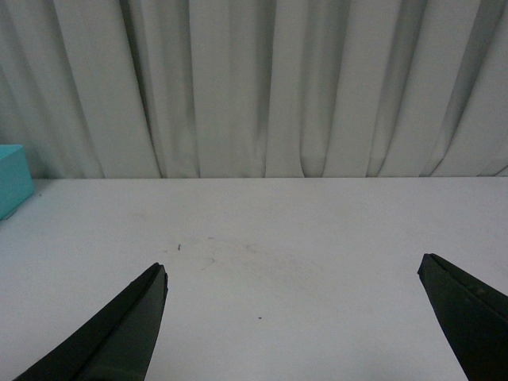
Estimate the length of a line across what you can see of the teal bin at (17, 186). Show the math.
Real span ≈ 11.7 cm
Edge pixels: (17, 144), (17, 206)
Apparent span = 206 - 144 = 62 px
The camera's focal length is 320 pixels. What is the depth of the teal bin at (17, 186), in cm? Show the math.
Distance from the camera = focal length × real span / apparent span = 320 × 11.7 / 62 = 60.4 cm
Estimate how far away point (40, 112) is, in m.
0.586
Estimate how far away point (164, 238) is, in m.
0.524
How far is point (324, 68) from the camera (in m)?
0.545
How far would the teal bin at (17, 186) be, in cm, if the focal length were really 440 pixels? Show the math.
Distance from the camera = focal length × real span / apparent span = 440 × 11.7 / 62 = 83.0 cm
